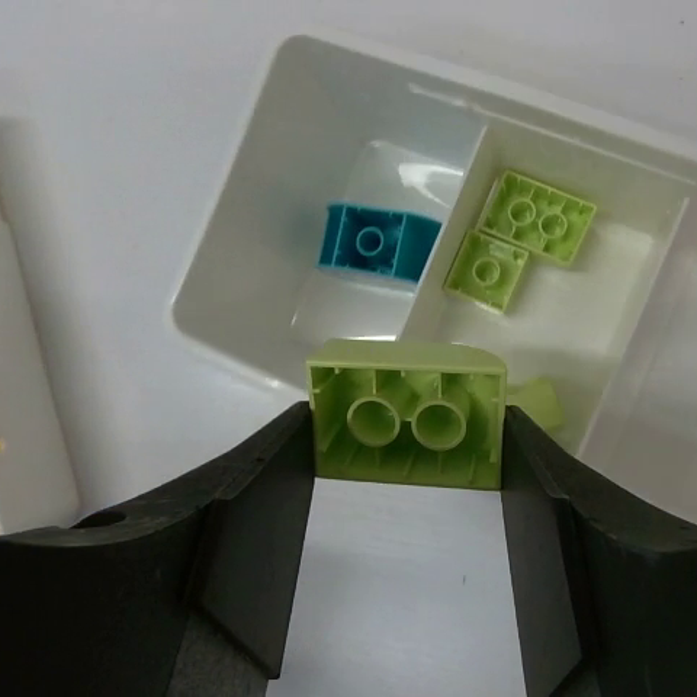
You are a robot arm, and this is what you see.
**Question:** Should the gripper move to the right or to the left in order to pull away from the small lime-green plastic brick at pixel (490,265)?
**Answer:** Left.

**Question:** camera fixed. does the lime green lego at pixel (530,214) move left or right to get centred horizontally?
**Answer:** Left.

